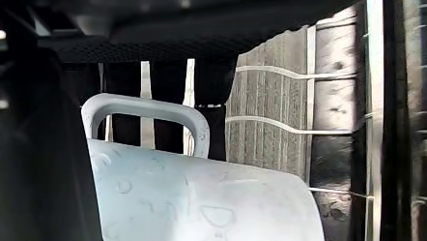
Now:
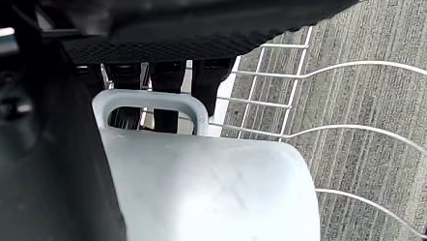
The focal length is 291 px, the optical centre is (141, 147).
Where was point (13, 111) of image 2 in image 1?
on the gripper
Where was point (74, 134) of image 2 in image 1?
on the gripper
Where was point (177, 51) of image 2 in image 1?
on the gripper
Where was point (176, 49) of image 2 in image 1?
on the gripper
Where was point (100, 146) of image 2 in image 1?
on the gripper
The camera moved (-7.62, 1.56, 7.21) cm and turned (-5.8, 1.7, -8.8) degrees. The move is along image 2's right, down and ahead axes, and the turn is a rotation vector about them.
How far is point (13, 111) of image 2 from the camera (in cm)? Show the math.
In image 1: it moves with the camera, so can't triangulate
Depth: about 4.2 cm
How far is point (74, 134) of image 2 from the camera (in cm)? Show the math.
In image 1: it moves with the camera, so can't triangulate
Depth: about 5.2 cm
